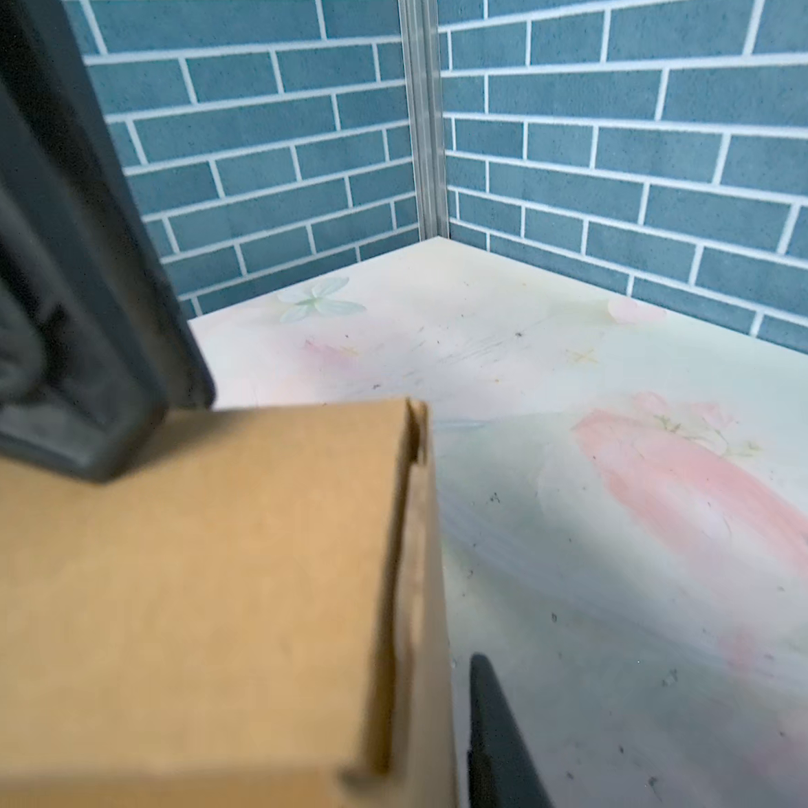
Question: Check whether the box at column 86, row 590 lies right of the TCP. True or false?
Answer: False.

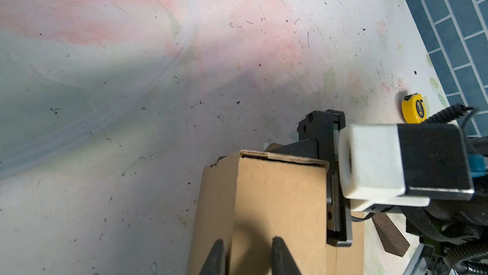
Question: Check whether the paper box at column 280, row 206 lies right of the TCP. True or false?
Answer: True.

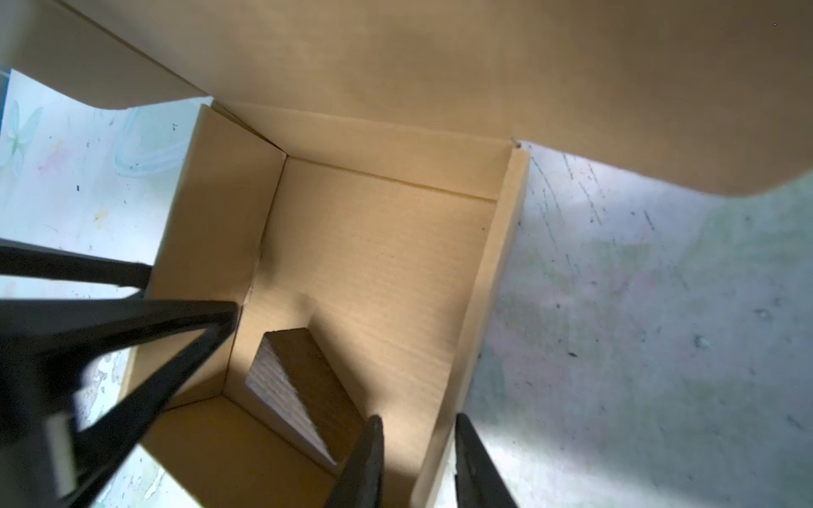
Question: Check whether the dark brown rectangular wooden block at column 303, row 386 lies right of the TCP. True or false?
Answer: False.

